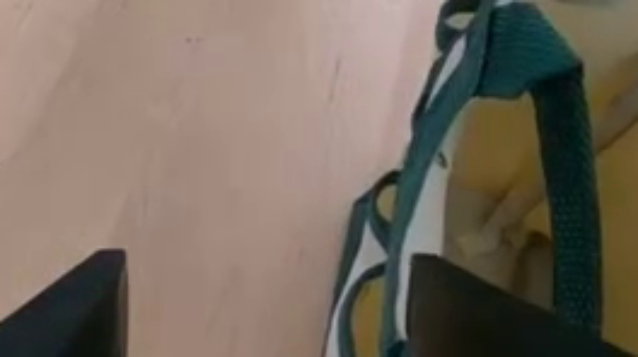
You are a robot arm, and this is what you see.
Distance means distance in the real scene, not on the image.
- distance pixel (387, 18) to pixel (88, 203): 178mm
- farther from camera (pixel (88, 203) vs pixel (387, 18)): pixel (387, 18)
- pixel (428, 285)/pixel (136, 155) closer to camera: pixel (428, 285)
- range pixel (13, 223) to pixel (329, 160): 133mm
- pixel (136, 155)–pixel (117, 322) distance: 227mm
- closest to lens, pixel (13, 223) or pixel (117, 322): pixel (117, 322)
